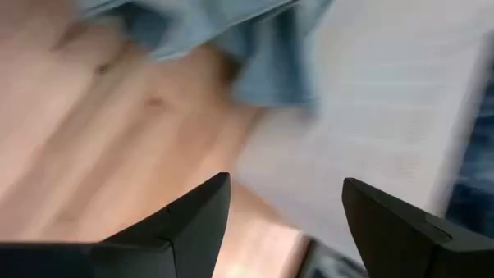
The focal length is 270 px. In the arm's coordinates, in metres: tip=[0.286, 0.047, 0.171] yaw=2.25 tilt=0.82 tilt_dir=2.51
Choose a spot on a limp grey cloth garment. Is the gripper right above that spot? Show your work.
Limp grey cloth garment: at (259, 29)
Going straight down, the gripper lands at: (130, 144)
Offset right in the picture ≈ 0.118 m
Offset up in the picture ≈ 0.108 m
Picture right, in the arm's axes = (cos(yaw), sin(yaw)) = (cos(2.25), sin(2.25)) = (-0.628, 0.778)
Picture up, in the arm's axes = (-sin(yaw), cos(yaw)) = (-0.778, -0.628)
Move = offset right * picture right + offset up * picture up = 0.118 * (-0.628, 0.778) + 0.108 * (-0.778, -0.628) = (-0.158, 0.024) m
Goal = tip + move = (0.286, 0.047) + (-0.158, 0.024) = (0.128, 0.071) m
Distance to move = sqrt((-0.158)^2 + 0.024^2) = 0.160 m
Lined up (within 0.02 m)? 0.160 >= 0.02, so no
